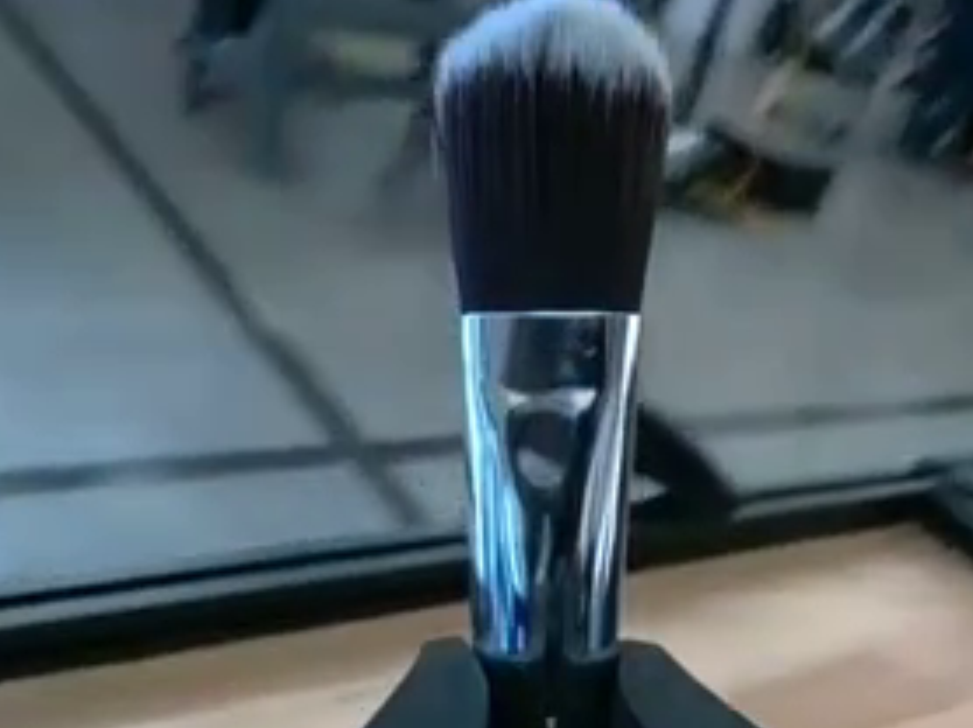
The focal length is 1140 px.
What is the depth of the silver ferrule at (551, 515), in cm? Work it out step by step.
Physical size: about 2.9 cm
Edges: (551, 313), (551, 659)
Apparent size = 659 - 313 = 346 px
Depth = focal length * physical size / apparent size = 1140 * 2.9 / 346 = 9.6 cm
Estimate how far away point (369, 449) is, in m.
2.082
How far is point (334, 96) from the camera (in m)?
4.008
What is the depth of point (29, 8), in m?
3.931
